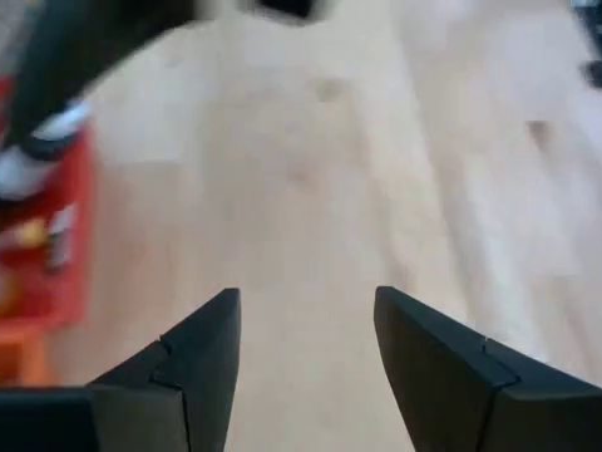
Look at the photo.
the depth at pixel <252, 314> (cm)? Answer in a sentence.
The picture puts pixel <252, 314> at a depth of 25.0 cm.
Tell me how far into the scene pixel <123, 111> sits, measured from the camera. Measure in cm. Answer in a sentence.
Looking through the camera, pixel <123, 111> is about 29.4 cm away.
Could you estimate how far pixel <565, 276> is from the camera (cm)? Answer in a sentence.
Pixel <565, 276> is at a depth of 29.4 cm.
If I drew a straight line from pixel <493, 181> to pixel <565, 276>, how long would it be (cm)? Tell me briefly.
Straight-line distance, pixel <493, 181> to pixel <565, 276>: 8.2 cm.
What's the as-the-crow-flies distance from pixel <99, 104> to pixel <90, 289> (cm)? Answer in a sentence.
The estimated distance from pixel <90, 289> to pixel <99, 104> is 14.2 cm.
